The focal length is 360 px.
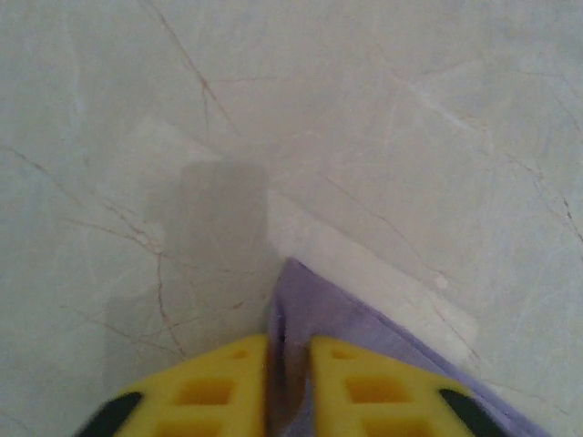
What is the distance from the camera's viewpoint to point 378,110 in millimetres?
97

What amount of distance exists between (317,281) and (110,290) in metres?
0.05

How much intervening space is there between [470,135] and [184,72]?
0.264 ft

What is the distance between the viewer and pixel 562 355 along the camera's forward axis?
0.11 metres

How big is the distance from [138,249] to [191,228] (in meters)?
0.01

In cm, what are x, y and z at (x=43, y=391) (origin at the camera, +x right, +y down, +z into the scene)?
(-5.7, 4.0, 8.3)

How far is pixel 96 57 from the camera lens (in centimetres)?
8.2

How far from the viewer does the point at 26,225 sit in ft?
0.27

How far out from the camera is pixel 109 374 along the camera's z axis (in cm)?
8.6

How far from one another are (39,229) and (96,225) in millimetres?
12

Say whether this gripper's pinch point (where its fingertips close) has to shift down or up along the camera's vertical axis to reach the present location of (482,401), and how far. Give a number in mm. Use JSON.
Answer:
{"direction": "down", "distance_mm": 19}

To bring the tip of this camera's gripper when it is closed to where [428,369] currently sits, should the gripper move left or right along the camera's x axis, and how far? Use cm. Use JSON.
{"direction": "right", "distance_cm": 4.0}

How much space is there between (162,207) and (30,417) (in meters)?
0.06

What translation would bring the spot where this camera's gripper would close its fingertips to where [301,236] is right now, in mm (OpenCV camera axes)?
(3, -31, 1)

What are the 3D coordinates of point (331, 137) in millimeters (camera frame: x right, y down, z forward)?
(12, -22, 94)

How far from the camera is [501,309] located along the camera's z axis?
108 mm

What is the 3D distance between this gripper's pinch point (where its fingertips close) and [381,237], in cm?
4.0

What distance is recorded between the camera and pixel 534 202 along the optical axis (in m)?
0.11

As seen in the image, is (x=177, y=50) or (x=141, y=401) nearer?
(x=141, y=401)

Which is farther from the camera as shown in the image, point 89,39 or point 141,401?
point 89,39

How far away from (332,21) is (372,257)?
0.208 feet

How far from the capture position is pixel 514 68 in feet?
0.34

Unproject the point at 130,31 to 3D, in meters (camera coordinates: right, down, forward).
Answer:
(-0.037, -0.044, 0.083)

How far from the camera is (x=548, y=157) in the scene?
109mm
